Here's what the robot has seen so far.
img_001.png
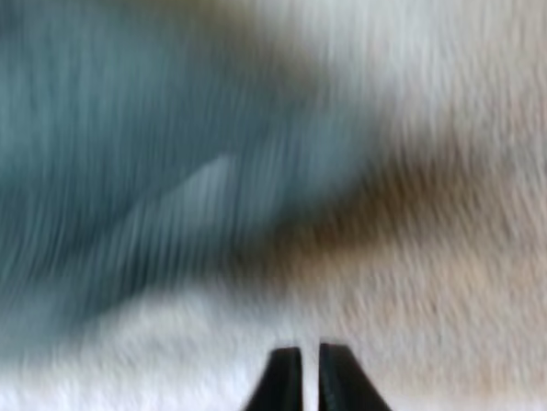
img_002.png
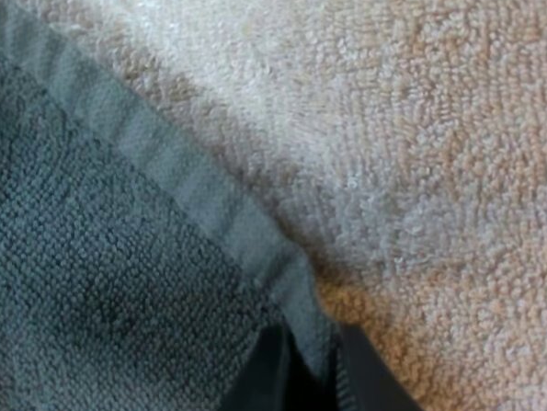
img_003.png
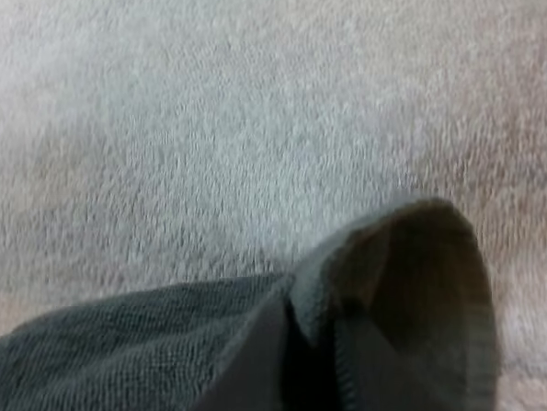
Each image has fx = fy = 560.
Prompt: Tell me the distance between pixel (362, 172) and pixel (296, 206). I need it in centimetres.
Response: 4.2 cm

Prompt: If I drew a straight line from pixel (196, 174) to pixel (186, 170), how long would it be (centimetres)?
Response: 0.9 cm

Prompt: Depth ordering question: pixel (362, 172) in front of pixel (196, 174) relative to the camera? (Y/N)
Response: Y

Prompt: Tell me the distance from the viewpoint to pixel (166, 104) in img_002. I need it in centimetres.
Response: 14.0 cm

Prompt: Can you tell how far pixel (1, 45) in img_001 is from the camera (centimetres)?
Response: 13.3 cm

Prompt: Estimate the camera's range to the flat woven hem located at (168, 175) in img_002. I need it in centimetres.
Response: 13.7 cm

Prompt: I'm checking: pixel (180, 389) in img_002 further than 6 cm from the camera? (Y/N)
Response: Y

